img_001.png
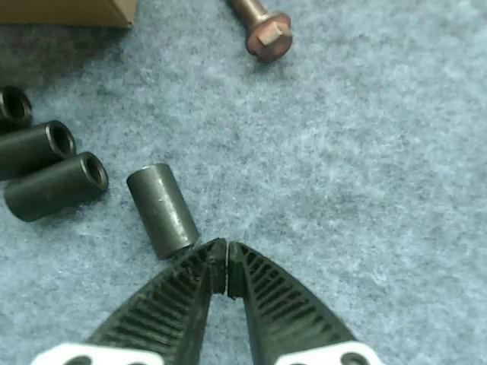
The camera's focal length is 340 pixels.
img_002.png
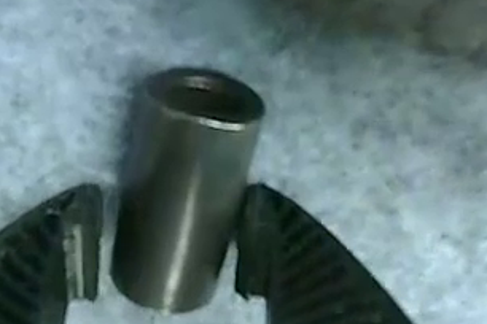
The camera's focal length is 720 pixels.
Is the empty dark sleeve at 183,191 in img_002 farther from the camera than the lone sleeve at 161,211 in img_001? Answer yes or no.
No
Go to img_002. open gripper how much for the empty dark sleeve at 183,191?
19 millimeters
